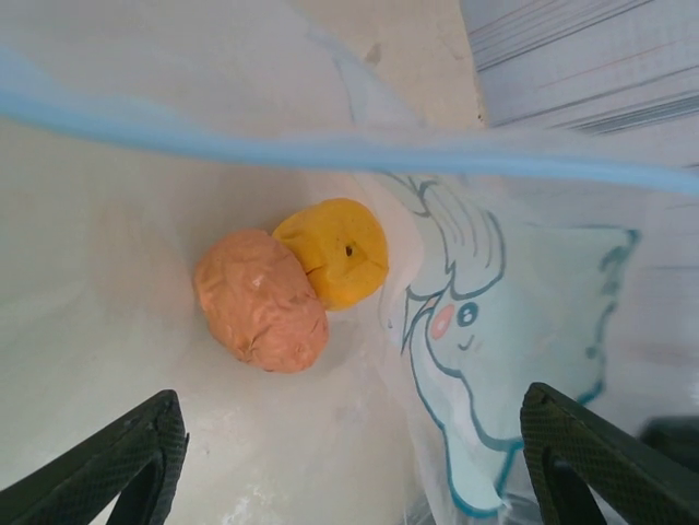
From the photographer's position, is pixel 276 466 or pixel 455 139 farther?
pixel 455 139

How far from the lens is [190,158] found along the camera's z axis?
0.264 m

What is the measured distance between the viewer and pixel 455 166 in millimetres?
445

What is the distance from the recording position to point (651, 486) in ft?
0.191

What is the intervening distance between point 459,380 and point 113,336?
0.331 m

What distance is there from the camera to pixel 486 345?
47.4 cm

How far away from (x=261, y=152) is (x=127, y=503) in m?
0.249

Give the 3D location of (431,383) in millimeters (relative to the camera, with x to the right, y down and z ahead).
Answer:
(84, 120, 412)

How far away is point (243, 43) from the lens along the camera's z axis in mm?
289

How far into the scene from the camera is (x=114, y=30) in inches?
9.33

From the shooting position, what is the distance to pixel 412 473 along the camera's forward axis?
0.391 m

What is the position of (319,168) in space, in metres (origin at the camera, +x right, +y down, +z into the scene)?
(-0.020, -0.070, 0.329)

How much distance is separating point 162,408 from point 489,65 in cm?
57.5

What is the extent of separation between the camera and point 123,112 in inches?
9.44

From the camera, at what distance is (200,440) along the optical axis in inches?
10.40

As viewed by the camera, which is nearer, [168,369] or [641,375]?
[168,369]

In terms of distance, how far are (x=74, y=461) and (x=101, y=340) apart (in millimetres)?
191

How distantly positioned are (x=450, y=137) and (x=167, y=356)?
1.115 ft

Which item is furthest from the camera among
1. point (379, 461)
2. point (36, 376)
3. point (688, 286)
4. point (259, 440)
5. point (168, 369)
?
point (688, 286)

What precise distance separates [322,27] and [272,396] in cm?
28.3

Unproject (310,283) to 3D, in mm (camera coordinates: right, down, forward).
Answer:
(-20, 14, 246)

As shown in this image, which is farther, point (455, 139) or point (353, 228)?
point (455, 139)

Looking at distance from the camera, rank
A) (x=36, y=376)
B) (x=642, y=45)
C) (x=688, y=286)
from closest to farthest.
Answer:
(x=36, y=376) < (x=642, y=45) < (x=688, y=286)
